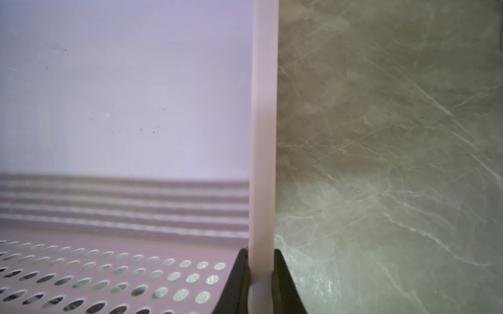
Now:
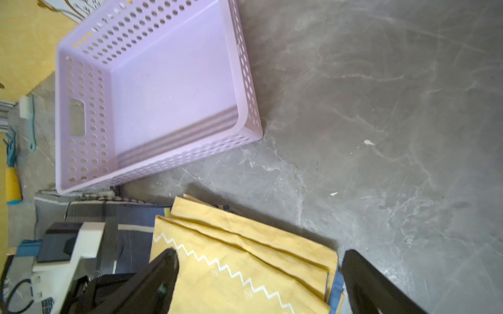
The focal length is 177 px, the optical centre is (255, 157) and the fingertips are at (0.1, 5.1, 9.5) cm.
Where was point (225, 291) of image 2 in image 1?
out of view
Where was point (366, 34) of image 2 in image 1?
[461, 184]
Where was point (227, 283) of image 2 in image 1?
out of view
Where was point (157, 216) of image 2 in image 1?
out of view
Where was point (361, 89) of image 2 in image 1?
[430, 258]
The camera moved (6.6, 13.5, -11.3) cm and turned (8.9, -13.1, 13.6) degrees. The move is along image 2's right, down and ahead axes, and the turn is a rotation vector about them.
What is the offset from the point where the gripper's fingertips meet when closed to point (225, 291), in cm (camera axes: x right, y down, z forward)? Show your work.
In image 1: out of view, so can't triangulate
Depth ≈ 23.0 cm
Right of the camera ≈ -4.0 cm
Down from the camera ≈ 16.3 cm
From the fingertips = (right, down, depth) − fingertips = (-4.0, 16.3, 23.0) − (0.1, 5.1, 9.5) = (-4.1, 11.2, 13.5) cm
Is that point where the fingertips would close? no
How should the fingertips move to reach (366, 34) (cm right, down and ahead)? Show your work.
In image 1: (461, 184)
Lens distortion: small
With the camera's turn undone = (461, 184) rotated by (-8.9, 13.1, -13.6) degrees = (605, 152)
Disparity in x = 605 − 366 = 239 px
Pixels from centre = 605 − 255 = 350 px
Depth = (focal length × move right − pixels from centre × move ahead) ÷ disparity = (177 × 6.6 − 350 × (-11.3)) ÷ 239 = (1168.2 − (-3955)) ÷ 239 = 5123.2 ÷ 239 = 21.4 cm
Right of the camera ≈ 13.4 cm
Down from the camera ≈ -13.9 cm
From the fingertips = (right, down, depth) − fingertips = (13.4, -13.9, 21.4) − (0.1, 5.1, 9.5) = (13.3, -19.0, 11.9) cm
Is that point where the fingertips would close? no
